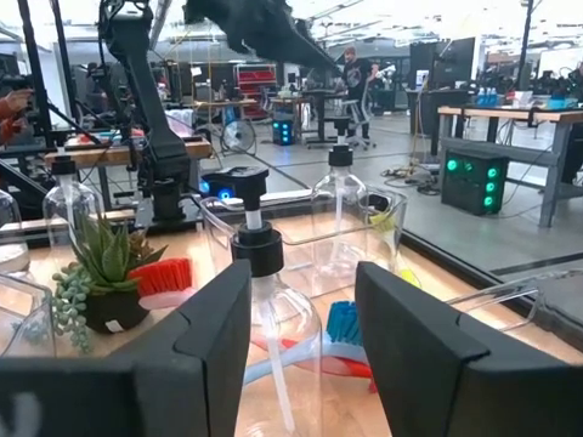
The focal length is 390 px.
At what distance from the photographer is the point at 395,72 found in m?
4.95

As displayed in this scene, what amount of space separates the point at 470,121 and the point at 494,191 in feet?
2.44

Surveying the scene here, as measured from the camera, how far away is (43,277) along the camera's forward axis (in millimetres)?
568

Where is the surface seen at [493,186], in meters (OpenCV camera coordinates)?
(1.544, -0.247, 3.130)

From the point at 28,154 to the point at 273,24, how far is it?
210.1 centimetres

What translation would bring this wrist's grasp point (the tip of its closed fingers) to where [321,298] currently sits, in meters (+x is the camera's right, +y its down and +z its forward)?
(0.035, 0.084, 0.403)

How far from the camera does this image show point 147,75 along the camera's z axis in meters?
0.71

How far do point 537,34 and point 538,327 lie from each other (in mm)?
3936

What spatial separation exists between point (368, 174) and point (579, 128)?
183.9 centimetres

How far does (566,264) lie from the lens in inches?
93.55

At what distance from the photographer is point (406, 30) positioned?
475.0 cm

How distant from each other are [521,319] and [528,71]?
3644mm

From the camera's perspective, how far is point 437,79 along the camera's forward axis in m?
3.68

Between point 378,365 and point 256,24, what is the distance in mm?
425

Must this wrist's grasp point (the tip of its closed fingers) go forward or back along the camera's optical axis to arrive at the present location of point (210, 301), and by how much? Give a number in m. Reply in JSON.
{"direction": "back", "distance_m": 0.032}

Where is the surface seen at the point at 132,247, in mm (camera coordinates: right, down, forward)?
(-171, 31, 415)

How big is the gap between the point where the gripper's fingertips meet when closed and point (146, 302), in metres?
0.33

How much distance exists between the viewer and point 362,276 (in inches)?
3.96

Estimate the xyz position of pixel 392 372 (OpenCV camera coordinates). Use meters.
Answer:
(0.021, 0.032, 0.084)

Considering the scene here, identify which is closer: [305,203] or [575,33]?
[305,203]

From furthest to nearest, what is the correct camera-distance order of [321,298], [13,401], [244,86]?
1. [244,86]
2. [321,298]
3. [13,401]

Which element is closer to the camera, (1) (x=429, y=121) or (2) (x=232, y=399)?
(2) (x=232, y=399)

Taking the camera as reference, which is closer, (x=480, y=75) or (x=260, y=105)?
(x=480, y=75)

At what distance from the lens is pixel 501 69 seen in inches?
138.80

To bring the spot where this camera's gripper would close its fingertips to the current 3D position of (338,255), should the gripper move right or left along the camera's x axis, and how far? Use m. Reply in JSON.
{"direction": "right", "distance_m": 0.060}

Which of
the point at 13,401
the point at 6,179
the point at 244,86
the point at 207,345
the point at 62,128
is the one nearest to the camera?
the point at 13,401

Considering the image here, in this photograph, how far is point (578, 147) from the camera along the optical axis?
298.5 cm
